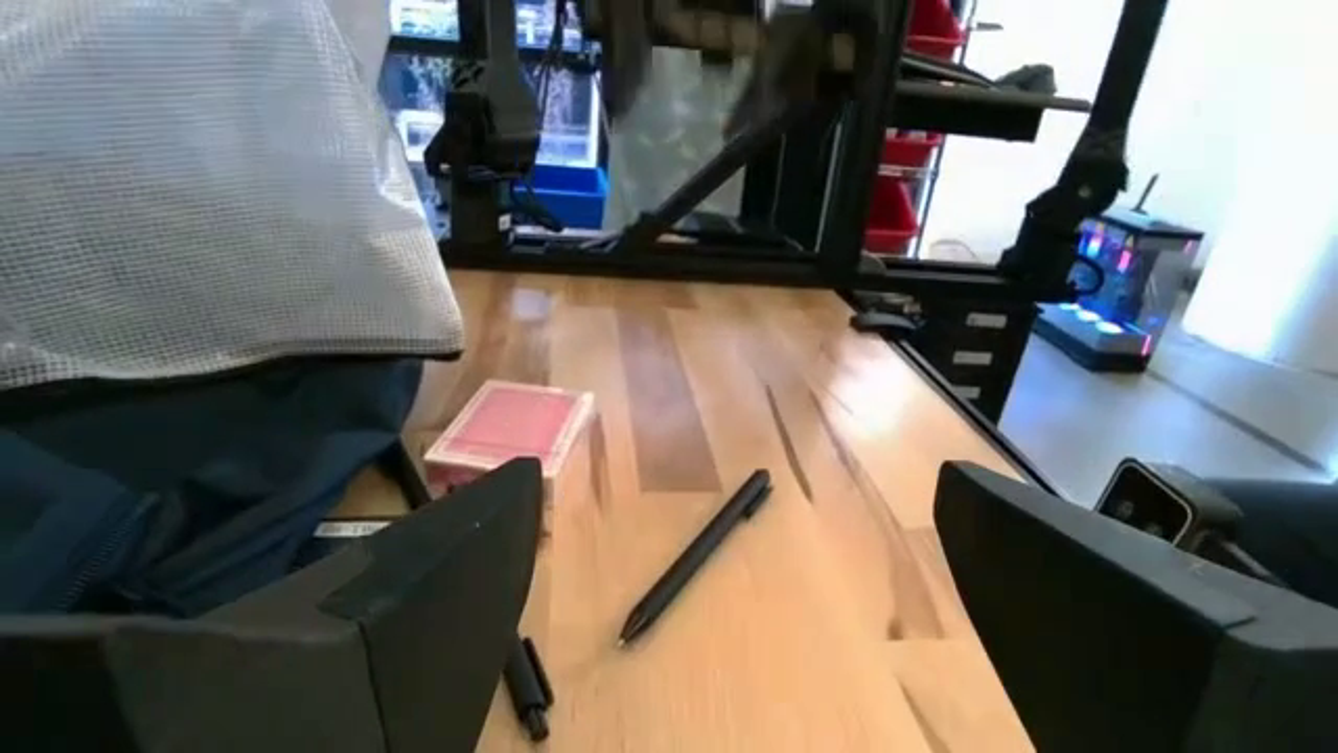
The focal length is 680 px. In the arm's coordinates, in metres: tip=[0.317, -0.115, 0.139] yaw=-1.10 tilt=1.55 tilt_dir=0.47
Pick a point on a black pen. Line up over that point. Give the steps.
Black pen: at (749, 494)
Where the gripper would land: below the picture
Gap right in the picture ≈ 0.040 m
Gap up in the picture ≈ 0.207 m
Picture right, in the arm's axes = (cos(yaw), sin(yaw)) = (cos(-1.10), sin(-1.10)) = (0.454, -0.891)
Picture up, in the arm's axes = (-sin(yaw), cos(yaw)) = (0.891, 0.454)
Move = gap right × picture right + gap up × picture up = 0.040 × (0.454, -0.891) + 0.207 × (0.891, 0.454) = (0.203, 0.058) m
Goal = tip + move = (0.317, -0.115) + (0.203, 0.058) = (0.520, -0.057) m
Distance to move = √(0.203² + 0.058²) = 0.211 m
Lined up before moving (within 0.02 m)? 0.211 ≥ 0.02, so no
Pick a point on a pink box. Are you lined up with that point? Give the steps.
Pink box: at (523, 419)
Where the gripper would land: below the picture
Gap right in the picture ≈ -0.083 m
Gap up in the picture ≈ 0.247 m
Picture right, in the arm's axes = (cos(yaw), sin(yaw)) = (cos(-1.10), sin(-1.10)) = (0.454, -0.891)
Picture up, in the arm's axes = (-sin(yaw), cos(yaw)) = (0.891, 0.454)
Move = gap right × picture right + gap up × picture up = -0.083 × (0.454, -0.891) + 0.247 × (0.891, 0.454) = (0.182, 0.186) m
Goal = tip + move = (0.317, -0.115) + (0.182, 0.186) = (0.499, 0.071) m
Distance to move = √(0.182² + 0.186²) = 0.260 m
Lined up (within 0.02 m)? 0.260 ≥ 0.02, so no
